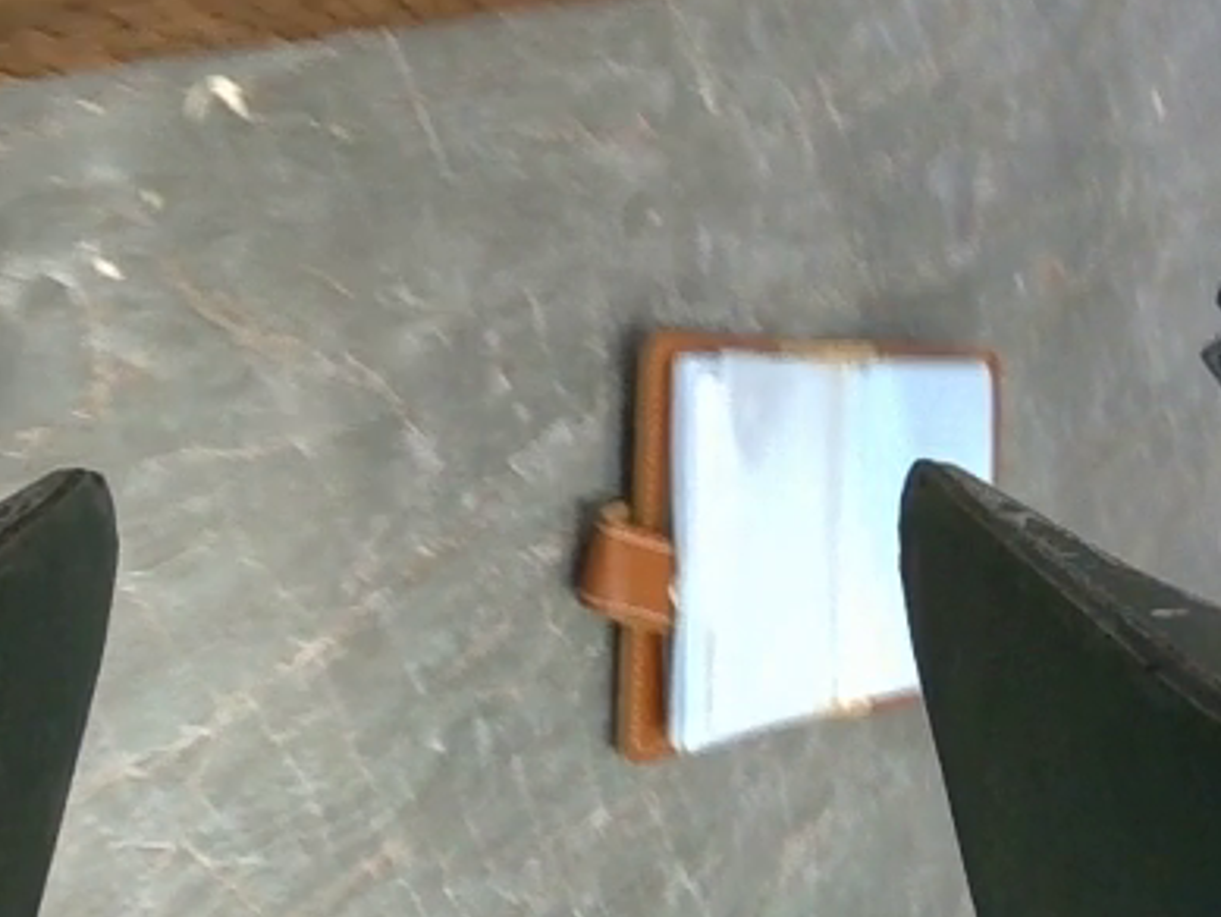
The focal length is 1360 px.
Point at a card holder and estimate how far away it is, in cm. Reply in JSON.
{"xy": [805, 544], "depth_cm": 35.8}
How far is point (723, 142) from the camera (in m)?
0.36
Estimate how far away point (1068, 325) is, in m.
0.49
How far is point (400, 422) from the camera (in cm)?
28.5
